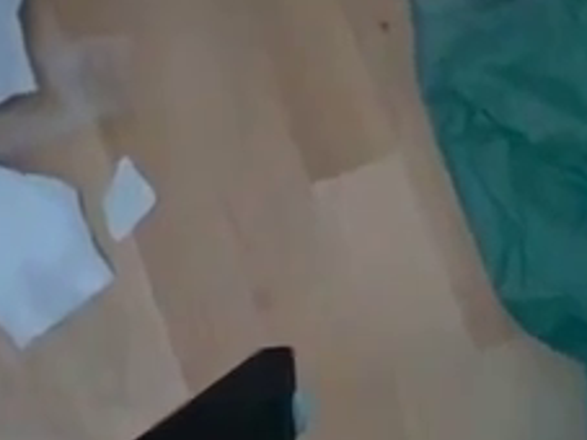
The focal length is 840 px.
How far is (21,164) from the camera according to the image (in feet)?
1.350

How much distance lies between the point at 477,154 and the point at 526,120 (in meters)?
0.027

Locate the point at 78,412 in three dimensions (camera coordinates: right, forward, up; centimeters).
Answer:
(-9.7, 39.4, -8.8)

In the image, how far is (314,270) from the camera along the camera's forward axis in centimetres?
39.2

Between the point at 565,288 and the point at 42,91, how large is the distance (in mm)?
259

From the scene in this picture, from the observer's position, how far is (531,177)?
367 mm

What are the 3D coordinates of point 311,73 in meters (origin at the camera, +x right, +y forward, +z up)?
(0.010, 0.404, 0.069)

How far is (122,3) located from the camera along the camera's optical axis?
417 mm

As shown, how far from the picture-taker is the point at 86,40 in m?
0.417

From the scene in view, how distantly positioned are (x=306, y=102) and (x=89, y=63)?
105mm

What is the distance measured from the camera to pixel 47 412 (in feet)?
1.297

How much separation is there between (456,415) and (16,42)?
0.270 m

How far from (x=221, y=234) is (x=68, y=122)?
0.090 meters

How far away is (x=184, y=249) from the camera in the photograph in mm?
399

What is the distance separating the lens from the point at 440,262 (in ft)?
1.268

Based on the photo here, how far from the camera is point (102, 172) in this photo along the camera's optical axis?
0.407 metres

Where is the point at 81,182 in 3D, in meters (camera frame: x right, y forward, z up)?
(-0.098, 0.407, 0.017)
